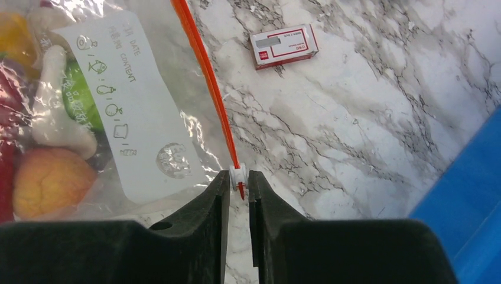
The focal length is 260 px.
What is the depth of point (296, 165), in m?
0.292
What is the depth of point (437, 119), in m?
0.313
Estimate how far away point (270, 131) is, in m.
0.294
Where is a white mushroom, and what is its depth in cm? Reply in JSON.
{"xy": [58, 131], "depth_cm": 18.8}
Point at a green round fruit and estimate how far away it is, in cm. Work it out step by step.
Position in the image: (80, 107)
Edge pixels: (66, 70), (88, 126)
Size in the image = sqrt((88 - 66)**2 + (126 - 70)**2) = 60 px
Physical size ~ 4.4 cm
Distance from the camera = focal length * physical size / size in the image = 260 * 4.4 / 60 = 19.1 cm
